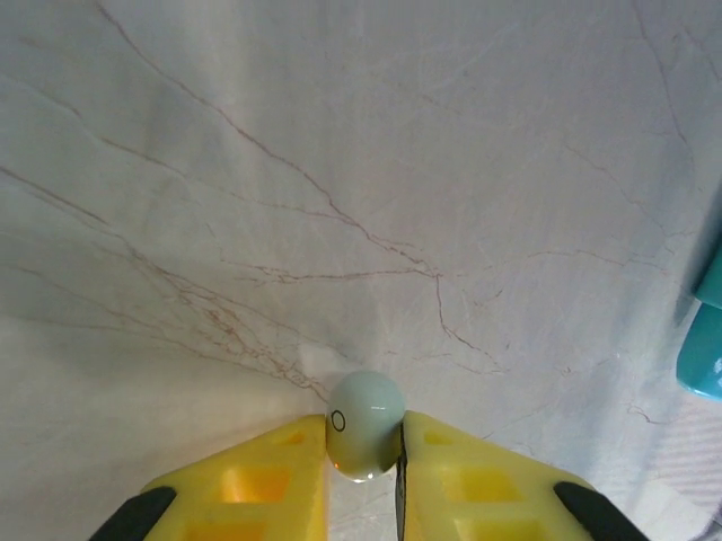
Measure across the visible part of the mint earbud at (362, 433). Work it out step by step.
Physical span ≈ 2.2 cm
Opposite edges: (356, 480), (371, 371)
Span in the image = √((371 − 356)² + (480 − 371)²) = 110 px
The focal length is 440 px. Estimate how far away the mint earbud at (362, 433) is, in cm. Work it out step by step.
Depth = focal length × physical span / span in the image = 440 × 2.2 / 110 = 8.8 cm
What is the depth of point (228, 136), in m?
0.068
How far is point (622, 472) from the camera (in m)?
0.213
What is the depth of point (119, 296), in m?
0.068
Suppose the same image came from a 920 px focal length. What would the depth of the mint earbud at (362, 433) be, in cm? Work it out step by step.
Depth = focal length × physical span / span in the image = 920 × 2.2 / 110 = 18.4 cm
